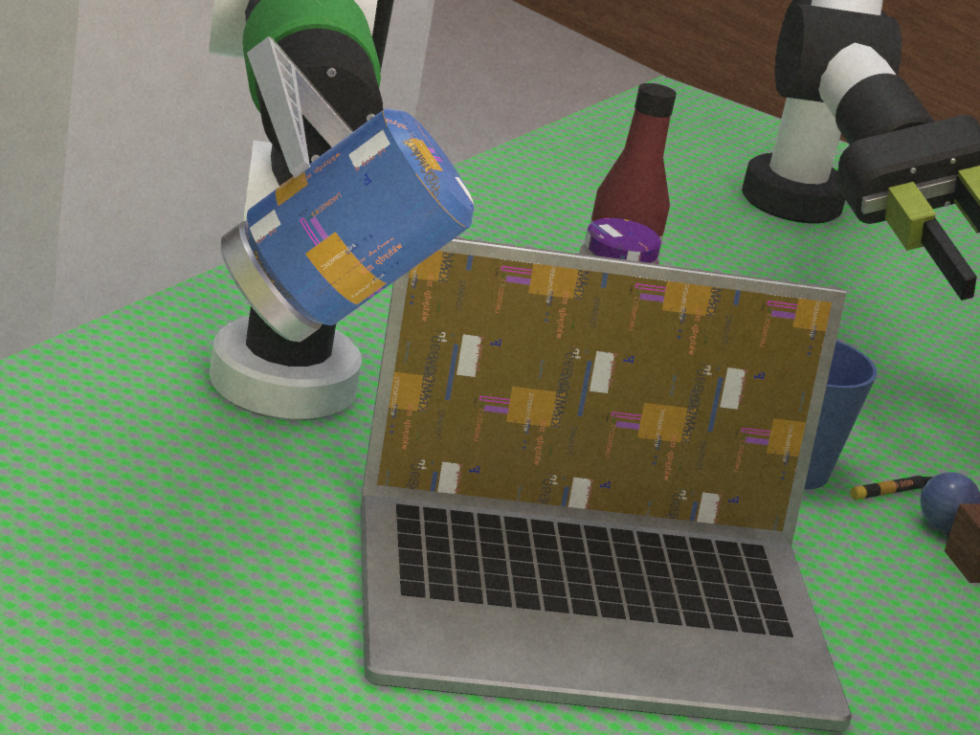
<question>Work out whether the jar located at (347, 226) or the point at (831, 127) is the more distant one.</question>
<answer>The point at (831, 127)</answer>
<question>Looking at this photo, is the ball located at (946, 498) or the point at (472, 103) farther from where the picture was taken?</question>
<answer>The point at (472, 103)</answer>
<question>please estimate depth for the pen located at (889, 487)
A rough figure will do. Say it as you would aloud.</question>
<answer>One hundred sixty-one centimetres</answer>
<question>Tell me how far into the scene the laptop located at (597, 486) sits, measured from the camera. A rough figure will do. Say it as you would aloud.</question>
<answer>One hundred forty-seven centimetres</answer>
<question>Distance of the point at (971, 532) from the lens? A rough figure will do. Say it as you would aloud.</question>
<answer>One hundred fifty-two centimetres</answer>
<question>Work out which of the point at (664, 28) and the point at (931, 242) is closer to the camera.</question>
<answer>The point at (931, 242)</answer>
